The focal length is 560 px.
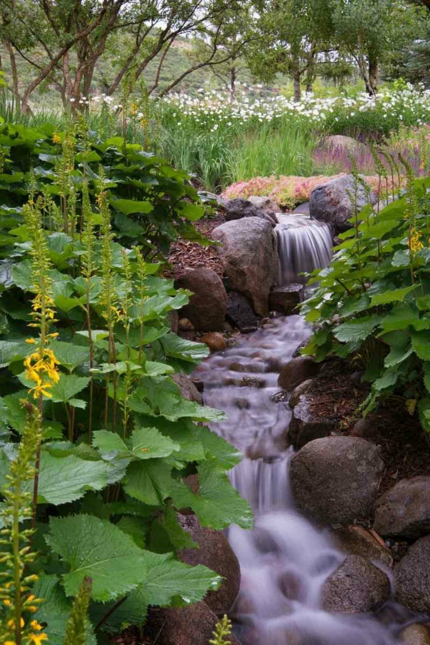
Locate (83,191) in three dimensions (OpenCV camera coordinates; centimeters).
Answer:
(-56, -56, 239)

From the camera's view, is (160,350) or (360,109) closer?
(160,350)

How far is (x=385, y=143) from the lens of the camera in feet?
43.9

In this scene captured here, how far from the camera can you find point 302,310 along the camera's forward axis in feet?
13.8

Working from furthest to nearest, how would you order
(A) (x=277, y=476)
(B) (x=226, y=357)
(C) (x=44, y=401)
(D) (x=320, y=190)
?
(D) (x=320, y=190) > (B) (x=226, y=357) > (A) (x=277, y=476) > (C) (x=44, y=401)

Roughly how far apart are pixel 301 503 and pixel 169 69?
161 ft

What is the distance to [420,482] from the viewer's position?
3.03 m

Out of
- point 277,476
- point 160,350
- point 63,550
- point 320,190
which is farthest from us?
point 320,190

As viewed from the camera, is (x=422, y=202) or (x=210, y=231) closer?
(x=422, y=202)

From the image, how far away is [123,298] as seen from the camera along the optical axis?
1646mm

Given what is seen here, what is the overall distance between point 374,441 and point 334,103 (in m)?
13.7

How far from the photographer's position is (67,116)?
5.11 meters

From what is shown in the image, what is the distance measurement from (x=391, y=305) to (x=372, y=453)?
902mm

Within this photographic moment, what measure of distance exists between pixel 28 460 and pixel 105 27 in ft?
54.6

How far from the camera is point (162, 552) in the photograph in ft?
5.20

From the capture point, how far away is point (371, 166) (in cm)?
1027

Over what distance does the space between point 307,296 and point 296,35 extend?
74.1 feet

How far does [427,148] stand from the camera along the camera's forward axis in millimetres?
6074

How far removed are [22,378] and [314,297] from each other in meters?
2.83

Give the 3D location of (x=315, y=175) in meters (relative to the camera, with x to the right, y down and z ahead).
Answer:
(1.91, -2.79, 10.66)

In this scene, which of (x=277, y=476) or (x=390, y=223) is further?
(x=277, y=476)

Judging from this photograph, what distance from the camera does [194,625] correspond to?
75.0 inches

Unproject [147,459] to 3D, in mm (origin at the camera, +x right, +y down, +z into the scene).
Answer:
(-178, 363, 1485)
